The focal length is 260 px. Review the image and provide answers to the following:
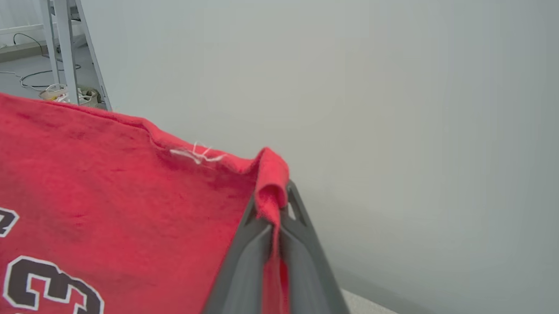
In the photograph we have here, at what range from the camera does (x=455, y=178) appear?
0.410 m

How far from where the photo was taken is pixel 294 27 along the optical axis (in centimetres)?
41.6

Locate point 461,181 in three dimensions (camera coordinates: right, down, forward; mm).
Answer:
(275, 38, 408)

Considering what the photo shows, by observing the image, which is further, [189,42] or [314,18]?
[189,42]

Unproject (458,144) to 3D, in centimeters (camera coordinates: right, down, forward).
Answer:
(25.6, -1.7, 38.7)

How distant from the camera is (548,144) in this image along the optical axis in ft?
1.106

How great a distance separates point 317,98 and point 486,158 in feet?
0.853

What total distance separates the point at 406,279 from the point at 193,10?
67.7 cm

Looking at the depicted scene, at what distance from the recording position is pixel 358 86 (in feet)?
1.356

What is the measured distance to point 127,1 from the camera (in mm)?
547

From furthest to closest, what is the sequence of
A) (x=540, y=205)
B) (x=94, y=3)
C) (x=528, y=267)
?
(x=94, y=3), (x=528, y=267), (x=540, y=205)

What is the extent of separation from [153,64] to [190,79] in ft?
0.376

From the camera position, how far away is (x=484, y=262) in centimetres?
45.0

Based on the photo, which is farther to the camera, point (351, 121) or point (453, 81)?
point (351, 121)

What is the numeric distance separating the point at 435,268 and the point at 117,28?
0.859 meters

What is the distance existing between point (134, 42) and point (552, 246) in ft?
2.861

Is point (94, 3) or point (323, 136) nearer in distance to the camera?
point (323, 136)

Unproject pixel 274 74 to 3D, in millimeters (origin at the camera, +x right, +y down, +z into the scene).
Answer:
(-9, -147, 469)

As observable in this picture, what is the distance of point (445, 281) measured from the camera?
505mm

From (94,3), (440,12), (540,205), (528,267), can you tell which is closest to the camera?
(440,12)

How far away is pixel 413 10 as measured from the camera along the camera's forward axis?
338mm

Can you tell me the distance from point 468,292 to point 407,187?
0.245m

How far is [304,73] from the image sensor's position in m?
0.443
